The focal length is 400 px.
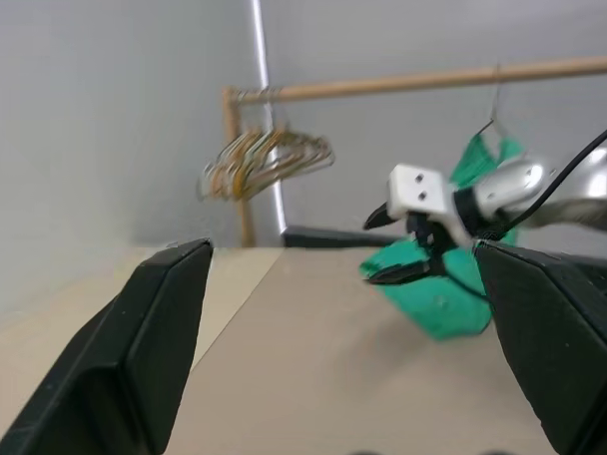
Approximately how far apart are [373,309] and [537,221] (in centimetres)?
24.5

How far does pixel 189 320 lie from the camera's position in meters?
0.085

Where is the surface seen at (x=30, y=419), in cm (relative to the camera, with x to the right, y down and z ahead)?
(-3.8, 2.7, 5.4)

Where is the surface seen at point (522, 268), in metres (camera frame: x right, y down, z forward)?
(0.047, 0.009, 0.083)

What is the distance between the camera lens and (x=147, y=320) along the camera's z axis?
66 millimetres

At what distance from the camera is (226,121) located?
78.2cm

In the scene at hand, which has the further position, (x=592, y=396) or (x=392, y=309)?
(x=392, y=309)

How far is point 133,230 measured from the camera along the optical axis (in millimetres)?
848

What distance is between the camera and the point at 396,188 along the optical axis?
36.2 cm

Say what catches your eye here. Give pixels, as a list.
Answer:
- thin grey wire hook (495, 102)

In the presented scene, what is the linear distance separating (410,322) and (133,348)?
1.534 ft

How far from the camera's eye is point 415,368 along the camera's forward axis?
404 mm

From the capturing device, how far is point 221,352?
0.467 meters

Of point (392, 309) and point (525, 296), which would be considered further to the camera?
point (392, 309)

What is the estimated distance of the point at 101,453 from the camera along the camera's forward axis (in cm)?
6.2

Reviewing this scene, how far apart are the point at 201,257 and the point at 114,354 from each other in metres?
0.037

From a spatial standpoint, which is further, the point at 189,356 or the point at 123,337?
the point at 189,356

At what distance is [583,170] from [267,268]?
49.2 cm
